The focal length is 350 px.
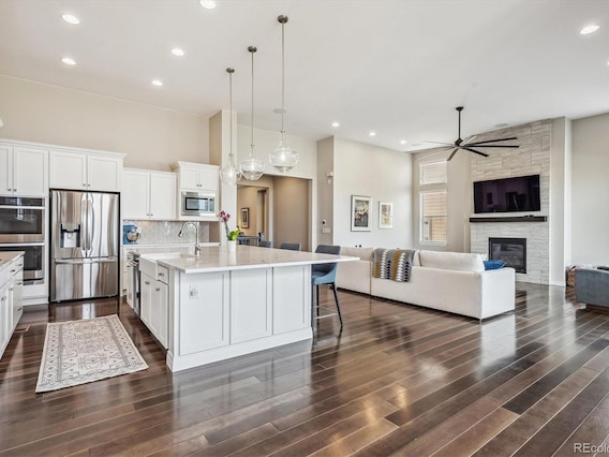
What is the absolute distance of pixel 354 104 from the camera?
6418mm

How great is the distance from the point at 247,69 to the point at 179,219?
2.89 meters

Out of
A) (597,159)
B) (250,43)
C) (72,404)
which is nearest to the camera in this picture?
(72,404)

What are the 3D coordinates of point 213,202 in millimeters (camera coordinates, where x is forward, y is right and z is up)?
(6674, -1745, 506)

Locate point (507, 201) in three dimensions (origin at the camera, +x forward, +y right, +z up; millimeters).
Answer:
(7991, 4636, 624)

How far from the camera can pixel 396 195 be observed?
10.1m

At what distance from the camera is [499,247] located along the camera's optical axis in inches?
323

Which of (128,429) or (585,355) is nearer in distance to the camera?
(128,429)

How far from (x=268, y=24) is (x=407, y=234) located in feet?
25.6

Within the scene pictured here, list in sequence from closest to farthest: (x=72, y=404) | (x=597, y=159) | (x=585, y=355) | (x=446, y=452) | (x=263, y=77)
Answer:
1. (x=446, y=452)
2. (x=72, y=404)
3. (x=585, y=355)
4. (x=263, y=77)
5. (x=597, y=159)

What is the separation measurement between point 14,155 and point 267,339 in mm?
4511

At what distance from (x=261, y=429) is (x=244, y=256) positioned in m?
1.87

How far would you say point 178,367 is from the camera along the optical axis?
2.87m

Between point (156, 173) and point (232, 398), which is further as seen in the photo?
point (156, 173)

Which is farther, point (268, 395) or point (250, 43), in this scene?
point (250, 43)

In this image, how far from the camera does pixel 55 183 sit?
202 inches

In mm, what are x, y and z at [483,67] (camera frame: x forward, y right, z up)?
(4895, 2497, 2257)

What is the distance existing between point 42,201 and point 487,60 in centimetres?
658

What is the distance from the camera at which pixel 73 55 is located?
4.54m

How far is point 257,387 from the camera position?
8.60 feet

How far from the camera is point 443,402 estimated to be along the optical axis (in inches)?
95.7

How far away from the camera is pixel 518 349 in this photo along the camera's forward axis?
3.49m

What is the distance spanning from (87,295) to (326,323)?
381cm
